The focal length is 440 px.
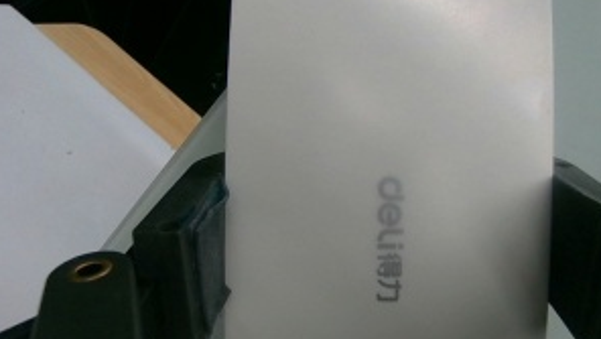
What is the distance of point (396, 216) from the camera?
83 millimetres

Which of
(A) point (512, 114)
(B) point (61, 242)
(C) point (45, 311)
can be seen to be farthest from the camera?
(B) point (61, 242)

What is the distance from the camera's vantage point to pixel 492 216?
81 mm

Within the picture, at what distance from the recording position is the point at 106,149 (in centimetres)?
35.2

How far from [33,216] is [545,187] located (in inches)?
11.28

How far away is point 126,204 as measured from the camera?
32.5cm

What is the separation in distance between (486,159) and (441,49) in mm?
23

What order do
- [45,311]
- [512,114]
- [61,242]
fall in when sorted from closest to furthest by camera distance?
[45,311] < [512,114] < [61,242]

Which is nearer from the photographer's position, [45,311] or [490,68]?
[45,311]

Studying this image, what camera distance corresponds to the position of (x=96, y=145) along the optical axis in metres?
0.349

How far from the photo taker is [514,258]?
0.081m

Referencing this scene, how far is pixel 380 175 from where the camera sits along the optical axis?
84mm

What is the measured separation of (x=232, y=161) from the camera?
0.087 m

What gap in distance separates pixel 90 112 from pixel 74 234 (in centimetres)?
12.7

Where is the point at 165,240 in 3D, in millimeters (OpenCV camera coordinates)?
(-20, 11, 70)

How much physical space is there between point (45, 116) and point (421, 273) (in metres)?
0.338

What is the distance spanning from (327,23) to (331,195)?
1.32 inches

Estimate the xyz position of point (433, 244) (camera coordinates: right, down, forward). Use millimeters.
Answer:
(26, 14, 83)

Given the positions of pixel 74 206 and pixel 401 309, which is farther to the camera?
pixel 74 206

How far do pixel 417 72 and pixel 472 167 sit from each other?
0.021 metres

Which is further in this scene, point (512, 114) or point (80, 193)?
point (80, 193)

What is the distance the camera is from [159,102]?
18.11 inches

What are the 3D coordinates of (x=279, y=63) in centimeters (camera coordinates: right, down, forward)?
(-0.4, -2.0, 8.6)
